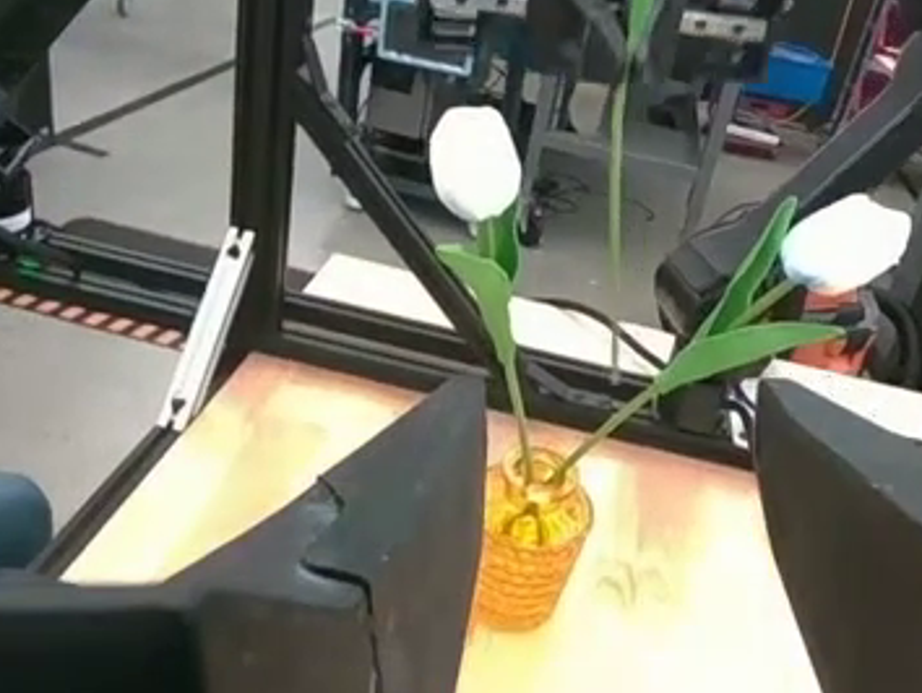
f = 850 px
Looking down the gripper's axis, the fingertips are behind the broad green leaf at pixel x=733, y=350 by 23.0 centimetres.
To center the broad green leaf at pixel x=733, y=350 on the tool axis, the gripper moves 7.0 centimetres right and 10.6 centimetres down.
